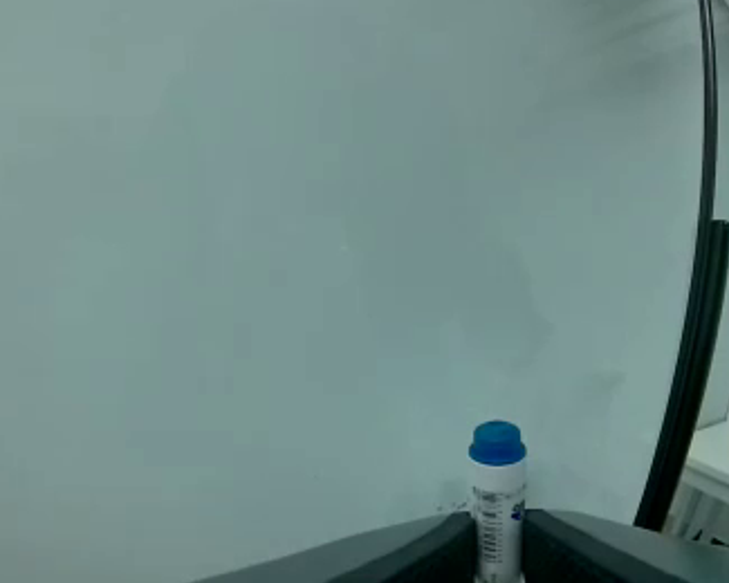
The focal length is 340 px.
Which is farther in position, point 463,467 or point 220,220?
point 463,467

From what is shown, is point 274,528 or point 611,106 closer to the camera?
point 274,528

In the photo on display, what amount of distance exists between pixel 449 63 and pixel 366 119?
38mm

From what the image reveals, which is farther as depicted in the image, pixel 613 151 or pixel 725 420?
pixel 725 420

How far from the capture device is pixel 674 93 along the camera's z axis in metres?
0.148

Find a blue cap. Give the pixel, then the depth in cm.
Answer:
(496, 445), 8.0 cm

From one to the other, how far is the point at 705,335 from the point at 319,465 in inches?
10.25

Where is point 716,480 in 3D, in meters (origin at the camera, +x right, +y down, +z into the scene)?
(0.785, 0.426, 0.414)

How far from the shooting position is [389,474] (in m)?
0.106

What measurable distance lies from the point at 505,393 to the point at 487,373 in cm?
1.3

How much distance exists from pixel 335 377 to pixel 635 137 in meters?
0.186

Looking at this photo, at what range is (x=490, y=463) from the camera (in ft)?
0.260

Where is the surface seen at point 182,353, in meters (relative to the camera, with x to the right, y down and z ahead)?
(-0.048, 0.014, 0.090)

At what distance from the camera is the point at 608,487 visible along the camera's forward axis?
0.146 m

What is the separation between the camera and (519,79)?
0.114 meters

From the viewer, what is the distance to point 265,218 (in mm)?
95

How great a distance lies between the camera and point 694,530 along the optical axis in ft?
2.555

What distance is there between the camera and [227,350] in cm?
9.3
